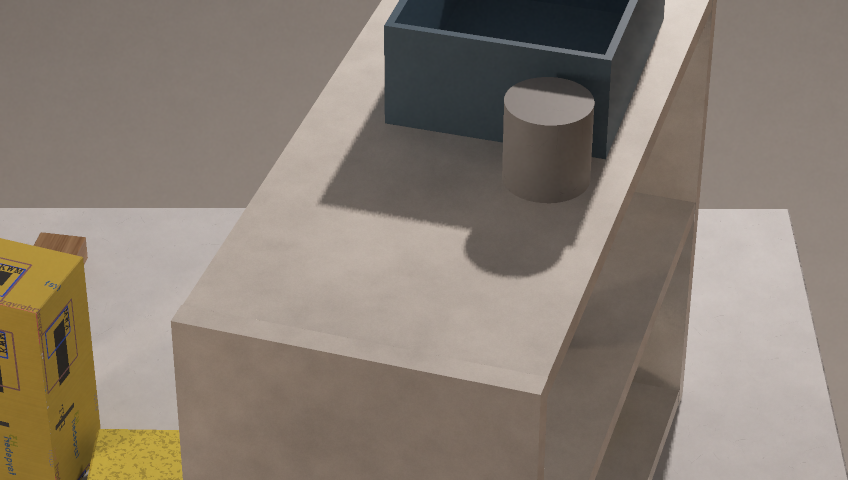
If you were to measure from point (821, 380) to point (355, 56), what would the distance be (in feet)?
1.815

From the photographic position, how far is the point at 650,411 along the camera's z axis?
186.9 cm

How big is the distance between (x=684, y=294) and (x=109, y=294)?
51.0 centimetres

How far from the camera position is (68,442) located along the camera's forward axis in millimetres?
1786

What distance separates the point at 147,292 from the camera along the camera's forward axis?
6.632ft

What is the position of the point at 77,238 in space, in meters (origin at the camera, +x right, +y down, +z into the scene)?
(-0.302, -0.001, 2.045)

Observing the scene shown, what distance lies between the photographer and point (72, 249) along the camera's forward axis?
2031 millimetres

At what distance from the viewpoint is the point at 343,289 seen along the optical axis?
4.539ft

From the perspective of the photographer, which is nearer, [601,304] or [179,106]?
[601,304]

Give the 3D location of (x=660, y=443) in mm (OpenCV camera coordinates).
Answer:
(186, 160, 1837)

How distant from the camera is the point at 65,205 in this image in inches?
136.34

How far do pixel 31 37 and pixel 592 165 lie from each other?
8.190 ft

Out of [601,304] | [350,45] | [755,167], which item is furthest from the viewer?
[350,45]

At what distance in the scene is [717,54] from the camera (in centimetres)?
381.5

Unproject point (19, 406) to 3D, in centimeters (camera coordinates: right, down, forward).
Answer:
(-30.2, 12.4, 174.6)

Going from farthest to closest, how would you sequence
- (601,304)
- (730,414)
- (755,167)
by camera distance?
1. (755,167)
2. (730,414)
3. (601,304)

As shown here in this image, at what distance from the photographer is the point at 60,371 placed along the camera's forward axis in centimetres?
174.6

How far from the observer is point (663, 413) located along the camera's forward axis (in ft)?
6.125

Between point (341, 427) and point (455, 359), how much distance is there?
85 mm

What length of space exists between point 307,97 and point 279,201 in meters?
2.260

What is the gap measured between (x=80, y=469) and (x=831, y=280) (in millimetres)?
1725

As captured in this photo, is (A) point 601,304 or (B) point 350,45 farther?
(B) point 350,45

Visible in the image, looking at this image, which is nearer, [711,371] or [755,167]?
[711,371]
